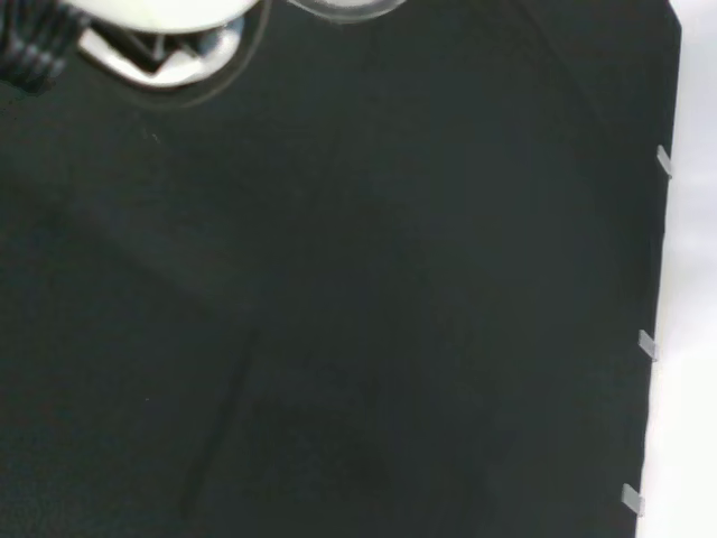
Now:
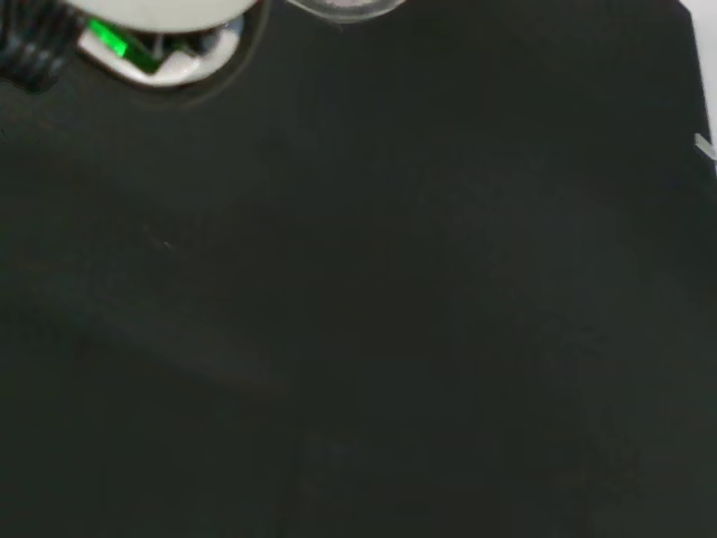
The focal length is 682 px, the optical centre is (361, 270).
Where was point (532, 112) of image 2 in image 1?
[522, 88]
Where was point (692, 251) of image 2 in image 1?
[629, 256]
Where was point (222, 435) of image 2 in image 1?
[177, 341]
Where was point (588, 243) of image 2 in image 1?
[544, 228]
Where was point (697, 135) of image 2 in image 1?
[660, 146]
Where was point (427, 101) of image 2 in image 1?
[430, 51]
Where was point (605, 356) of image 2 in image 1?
[535, 337]
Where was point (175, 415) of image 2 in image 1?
[135, 311]
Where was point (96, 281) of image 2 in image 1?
[78, 158]
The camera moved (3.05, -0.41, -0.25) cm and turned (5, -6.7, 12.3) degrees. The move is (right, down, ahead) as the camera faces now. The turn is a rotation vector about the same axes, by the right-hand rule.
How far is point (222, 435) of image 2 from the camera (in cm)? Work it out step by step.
Same point in image 1: (177, 341)
Lens distortion: small
Without the rotation = (177, 341) rotated by (-5, 6.7, -12.3) degrees = (283, 428)
Parallax in x = 283 - 222 = 61 px
Pixels from centre = 283 - 361 = -78 px
Depth = (focal length · move right - pixels from centre · move ahead) / parallax = (682 · 3.05 - (-78) · (-0.25)) / 61 = (2080.1 - 19.5) / 61 = 2060.6 / 61 = 33.8 cm
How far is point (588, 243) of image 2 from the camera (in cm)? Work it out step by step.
Same point in image 1: (544, 228)
Lens distortion: small
Without the rotation = (544, 228) rotated by (-5, 6.7, -12.3) degrees = (624, 239)
Parallax in x = 624 - 588 = 36 px
Pixels from centre = 624 - 361 = 263 px
Depth = (focal length · move right - pixels from centre · move ahead) / parallax = (682 · 3.05 - 263 · (-0.25)) / 36 = (2080.1 - (-65.75)) / 36 = 2145.85 / 36 = 59.6 cm
